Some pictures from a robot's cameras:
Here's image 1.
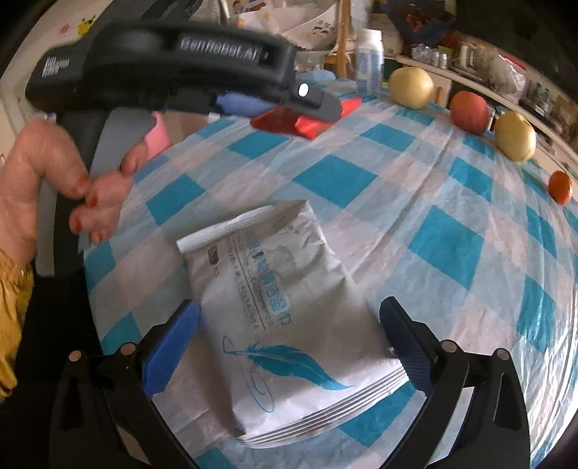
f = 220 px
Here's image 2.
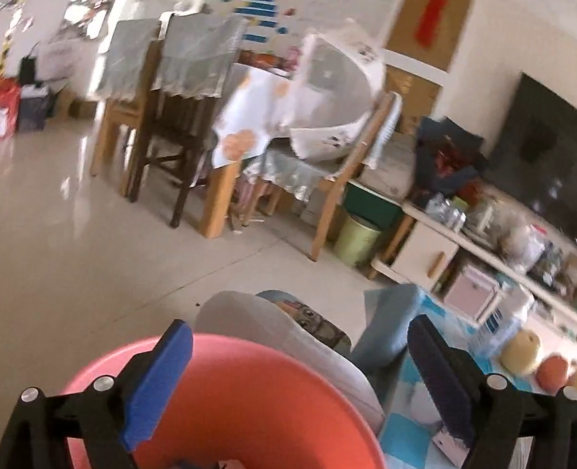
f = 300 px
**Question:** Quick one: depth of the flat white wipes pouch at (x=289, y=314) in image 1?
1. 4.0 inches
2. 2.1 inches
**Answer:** 1. 4.0 inches

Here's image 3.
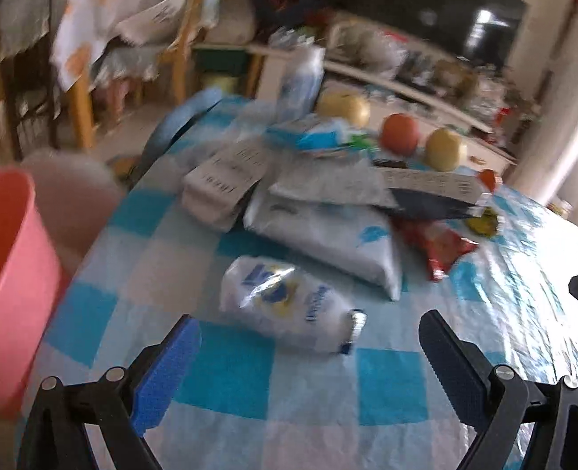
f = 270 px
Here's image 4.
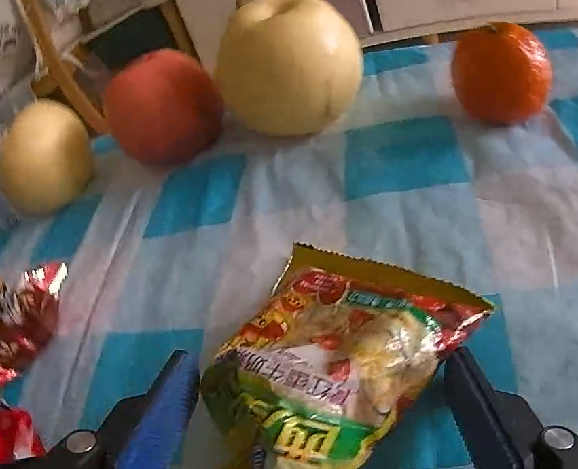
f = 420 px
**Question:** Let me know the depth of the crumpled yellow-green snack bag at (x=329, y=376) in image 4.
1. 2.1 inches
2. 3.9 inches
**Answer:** 2. 3.9 inches

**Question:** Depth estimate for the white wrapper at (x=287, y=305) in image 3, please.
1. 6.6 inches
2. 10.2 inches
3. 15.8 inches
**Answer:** 1. 6.6 inches

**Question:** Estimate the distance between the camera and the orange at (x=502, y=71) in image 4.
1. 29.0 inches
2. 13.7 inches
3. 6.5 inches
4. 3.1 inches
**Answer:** 3. 6.5 inches

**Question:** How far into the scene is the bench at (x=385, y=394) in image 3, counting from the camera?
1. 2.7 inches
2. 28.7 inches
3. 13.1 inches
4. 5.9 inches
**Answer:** 4. 5.9 inches

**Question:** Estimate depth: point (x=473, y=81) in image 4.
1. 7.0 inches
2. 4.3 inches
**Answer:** 1. 7.0 inches

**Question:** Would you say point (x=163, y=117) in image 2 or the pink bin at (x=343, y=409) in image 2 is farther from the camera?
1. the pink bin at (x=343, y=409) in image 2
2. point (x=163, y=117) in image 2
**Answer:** 2. point (x=163, y=117) in image 2

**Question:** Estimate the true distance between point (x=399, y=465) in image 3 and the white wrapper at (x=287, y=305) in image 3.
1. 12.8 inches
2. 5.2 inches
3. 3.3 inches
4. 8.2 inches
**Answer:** 2. 5.2 inches

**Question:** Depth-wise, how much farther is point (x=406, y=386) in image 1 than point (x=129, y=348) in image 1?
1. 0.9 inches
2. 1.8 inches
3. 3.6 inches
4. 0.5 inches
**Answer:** 1. 0.9 inches

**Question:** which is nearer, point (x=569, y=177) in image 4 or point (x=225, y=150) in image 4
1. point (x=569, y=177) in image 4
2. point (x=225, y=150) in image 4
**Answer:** 1. point (x=569, y=177) in image 4

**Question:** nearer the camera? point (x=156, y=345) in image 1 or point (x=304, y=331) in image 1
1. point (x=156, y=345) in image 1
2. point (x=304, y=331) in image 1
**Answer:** 1. point (x=156, y=345) in image 1

